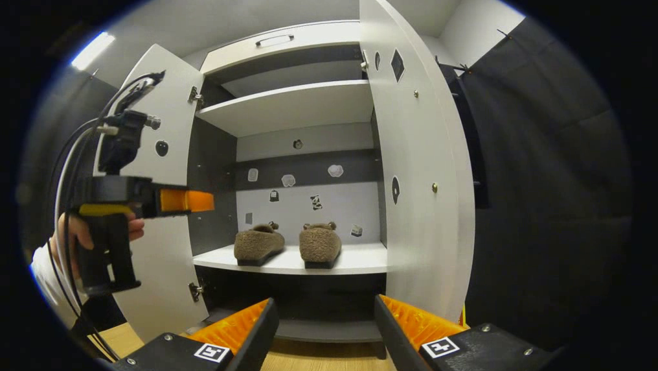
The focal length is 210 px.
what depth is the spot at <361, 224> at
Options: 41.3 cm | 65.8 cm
65.8 cm
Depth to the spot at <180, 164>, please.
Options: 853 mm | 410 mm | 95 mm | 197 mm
410 mm
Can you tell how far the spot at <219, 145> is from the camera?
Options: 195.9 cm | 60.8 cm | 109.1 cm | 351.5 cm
60.8 cm
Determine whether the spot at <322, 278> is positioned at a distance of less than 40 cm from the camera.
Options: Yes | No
No
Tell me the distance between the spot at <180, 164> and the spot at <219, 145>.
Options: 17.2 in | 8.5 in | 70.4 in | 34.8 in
8.5 in
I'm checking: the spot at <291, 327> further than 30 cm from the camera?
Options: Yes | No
Yes
